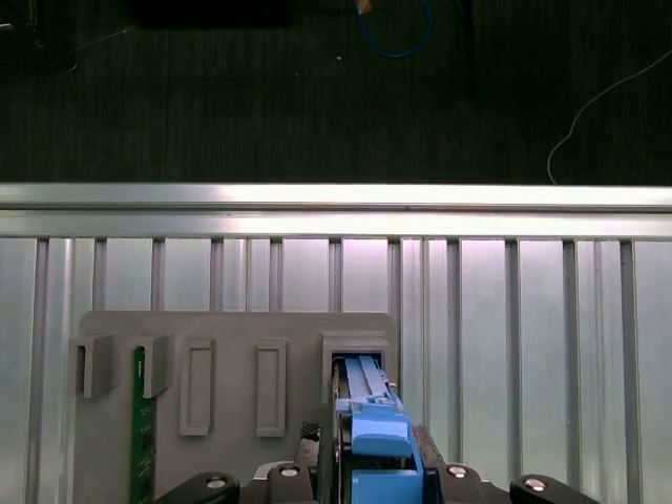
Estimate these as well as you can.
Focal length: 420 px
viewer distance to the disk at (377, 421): 0.127 m
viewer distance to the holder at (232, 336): 0.266 m
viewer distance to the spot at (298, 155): 1.100 m
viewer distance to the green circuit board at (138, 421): 0.245 m
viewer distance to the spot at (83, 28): 1.111 m
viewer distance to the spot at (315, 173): 1.099 m
